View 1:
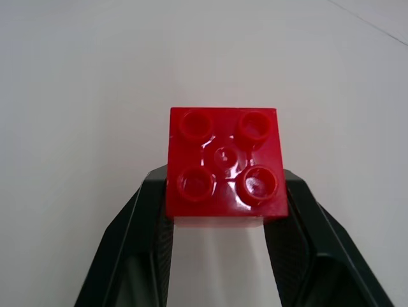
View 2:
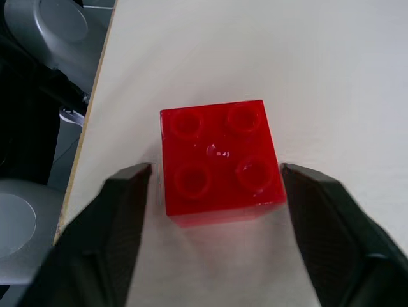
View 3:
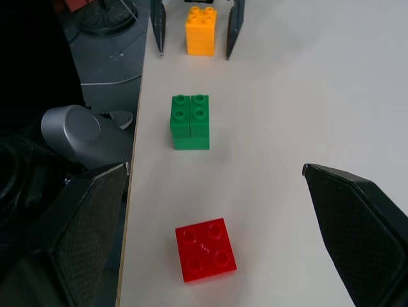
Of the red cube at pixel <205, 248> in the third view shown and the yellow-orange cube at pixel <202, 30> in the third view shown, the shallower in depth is the red cube.
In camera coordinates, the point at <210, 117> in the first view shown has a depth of 2.9 inches.
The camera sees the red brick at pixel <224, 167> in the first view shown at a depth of 2.8 inches.
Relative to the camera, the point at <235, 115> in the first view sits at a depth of 2.9 inches.
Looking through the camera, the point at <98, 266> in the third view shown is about 2.8 inches away.
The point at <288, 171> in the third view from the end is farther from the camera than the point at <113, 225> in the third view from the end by 0.9 inches.
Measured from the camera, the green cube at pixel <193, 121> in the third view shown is 7.6 inches away.
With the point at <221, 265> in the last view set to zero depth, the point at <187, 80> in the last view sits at 5.1 inches.
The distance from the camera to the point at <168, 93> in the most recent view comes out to 10.2 inches.
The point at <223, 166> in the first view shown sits 2.8 inches from the camera.
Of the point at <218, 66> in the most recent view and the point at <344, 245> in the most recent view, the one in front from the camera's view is the point at <344, 245> in the most recent view.
